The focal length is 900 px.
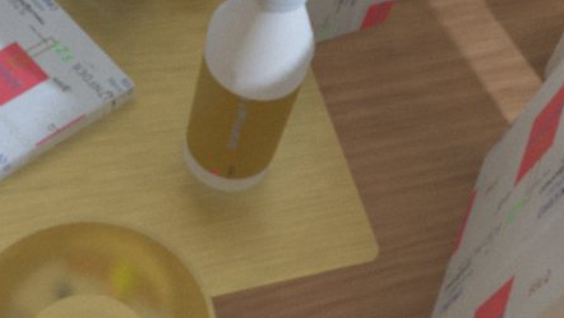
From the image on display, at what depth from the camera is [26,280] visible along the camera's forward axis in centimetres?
48.1

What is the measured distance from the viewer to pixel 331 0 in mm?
583

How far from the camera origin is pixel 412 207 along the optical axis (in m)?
0.573

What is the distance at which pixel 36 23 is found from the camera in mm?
566
